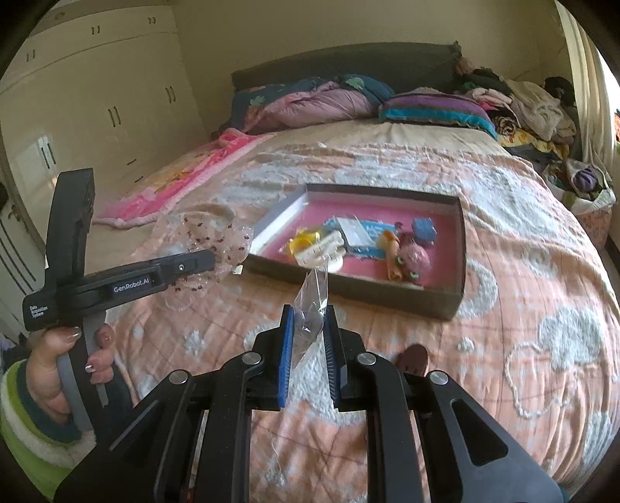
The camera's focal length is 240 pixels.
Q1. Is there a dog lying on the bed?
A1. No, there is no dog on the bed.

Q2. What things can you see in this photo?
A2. A bed, pillows, a box of small items, a gripper, a hand, cabinets and piled clothes

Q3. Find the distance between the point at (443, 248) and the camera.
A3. 29.8 centimeters

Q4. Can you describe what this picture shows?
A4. A hand-held gripper holds a piece of clear plastic over a bed with a patterned cover, where an open box of small items sits, with white cabinets and a pile of clothes in the background.

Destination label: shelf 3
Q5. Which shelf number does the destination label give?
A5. Shelf 3

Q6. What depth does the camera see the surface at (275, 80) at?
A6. 180.8 centimeters

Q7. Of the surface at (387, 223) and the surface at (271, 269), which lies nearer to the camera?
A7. The surface at (271, 269)

